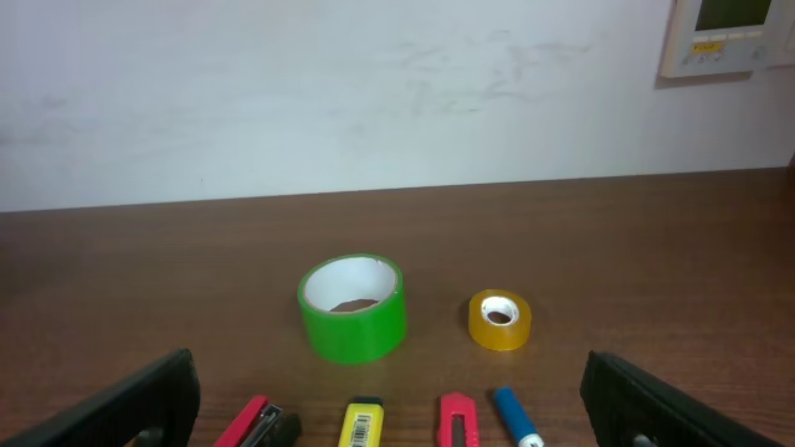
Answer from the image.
**Quick one: the yellow highlighter or the yellow tape roll @ (501, 316), which is farther out from the camera?
a) the yellow tape roll
b) the yellow highlighter**
a) the yellow tape roll

**The yellow tape roll @ (501, 316) — how wide is it in reality?
a) 5.0 centimetres
b) 9.0 centimetres
c) 2.8 centimetres**
a) 5.0 centimetres

**the green-rimmed tape roll @ (354, 335), width
a) 25.2 centimetres
b) 11.8 centimetres
c) 17.2 centimetres
d) 8.0 centimetres**
d) 8.0 centimetres

**Please report the distance between the lens and the green-rimmed tape roll @ (354, 335).
a) 31.4 centimetres
b) 48.6 centimetres
c) 13.1 centimetres
d) 20.2 centimetres**
a) 31.4 centimetres

